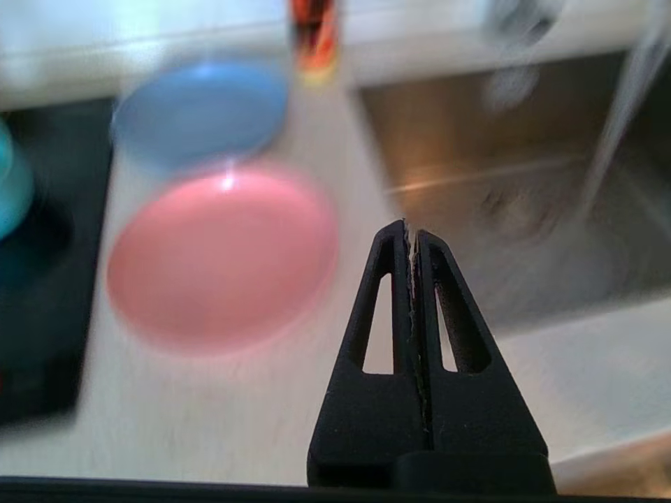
Query: If you stood in front of the camera looking at it, would the pink plate @ (222, 263) be on your right?
[1] yes
[2] no
Result: [1] yes
Query: Poking the pink plate @ (222, 263) so it moves toward the image's vertical centre line: left or right side?
[1] left
[2] right
Result: [1] left
